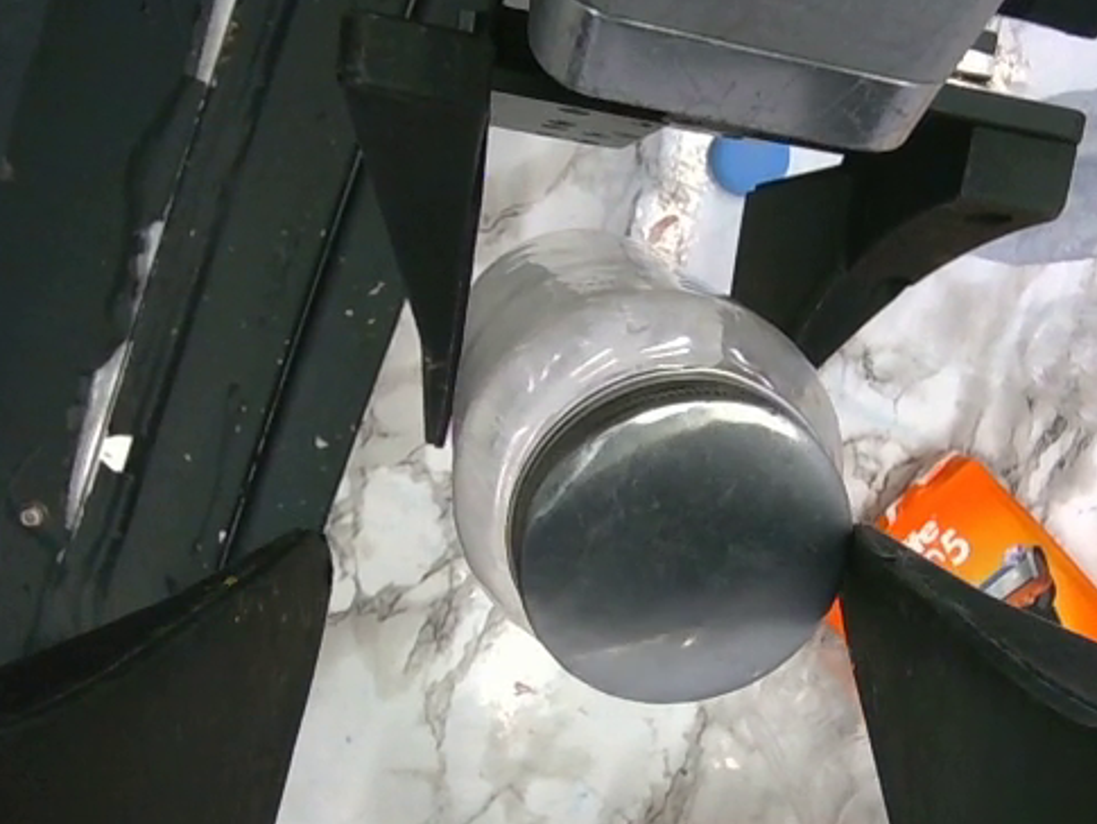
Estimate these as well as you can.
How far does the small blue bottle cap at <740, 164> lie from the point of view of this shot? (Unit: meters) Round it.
0.38 m.
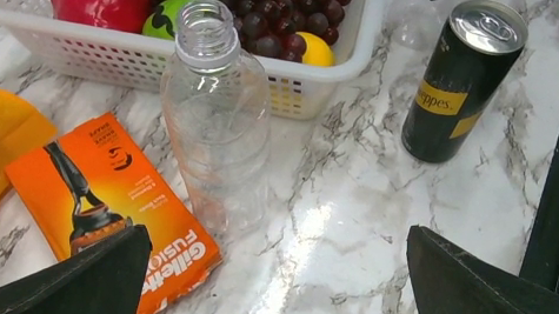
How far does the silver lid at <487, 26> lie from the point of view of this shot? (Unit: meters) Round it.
0.32 m.
